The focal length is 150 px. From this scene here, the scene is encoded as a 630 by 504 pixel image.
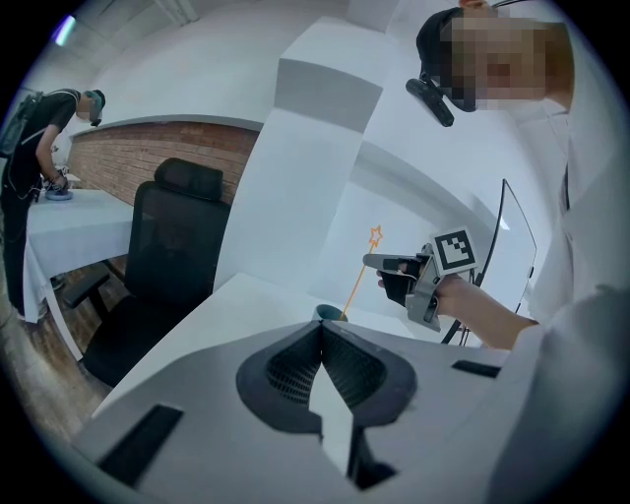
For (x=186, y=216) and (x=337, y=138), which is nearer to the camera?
(x=337, y=138)

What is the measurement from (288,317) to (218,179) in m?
0.700

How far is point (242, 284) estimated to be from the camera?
50.0 cm

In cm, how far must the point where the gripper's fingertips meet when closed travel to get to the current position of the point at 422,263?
19.7

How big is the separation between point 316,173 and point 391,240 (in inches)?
21.49

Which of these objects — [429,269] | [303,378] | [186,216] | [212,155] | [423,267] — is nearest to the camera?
[303,378]

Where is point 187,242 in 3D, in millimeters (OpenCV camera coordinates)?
(-619, -45, 584)

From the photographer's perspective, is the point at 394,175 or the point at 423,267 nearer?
the point at 423,267

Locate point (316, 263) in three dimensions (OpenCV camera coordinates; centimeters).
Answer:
(0.1, 4.6, 59.8)

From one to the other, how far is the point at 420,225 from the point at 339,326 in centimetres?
93.7

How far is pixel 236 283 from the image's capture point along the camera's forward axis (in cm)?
49.4

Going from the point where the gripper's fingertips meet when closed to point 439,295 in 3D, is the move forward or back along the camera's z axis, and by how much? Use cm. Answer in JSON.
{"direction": "forward", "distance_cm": 8.3}

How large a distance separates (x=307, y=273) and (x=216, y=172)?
663mm

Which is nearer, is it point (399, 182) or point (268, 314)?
point (268, 314)

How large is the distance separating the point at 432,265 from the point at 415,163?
63.6 centimetres

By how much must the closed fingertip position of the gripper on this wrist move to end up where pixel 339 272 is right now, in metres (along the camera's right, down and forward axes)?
(0.118, 0.058, 0.697)

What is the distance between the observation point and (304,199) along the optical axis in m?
0.552

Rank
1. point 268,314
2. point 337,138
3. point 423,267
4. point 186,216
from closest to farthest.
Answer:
point 423,267
point 268,314
point 337,138
point 186,216

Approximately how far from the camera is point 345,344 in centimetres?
7.4

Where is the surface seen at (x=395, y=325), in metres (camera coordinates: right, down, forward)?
(0.372, 0.347, 0.612)

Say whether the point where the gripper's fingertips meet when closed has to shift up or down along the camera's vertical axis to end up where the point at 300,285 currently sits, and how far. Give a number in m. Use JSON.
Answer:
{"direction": "down", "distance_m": 0.090}

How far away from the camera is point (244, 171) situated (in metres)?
0.525

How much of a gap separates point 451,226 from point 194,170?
151.9 cm

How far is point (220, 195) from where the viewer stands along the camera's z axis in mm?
626

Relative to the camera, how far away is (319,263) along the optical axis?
2.600ft

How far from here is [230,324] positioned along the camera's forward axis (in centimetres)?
31.6

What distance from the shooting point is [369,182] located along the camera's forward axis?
72.0 cm
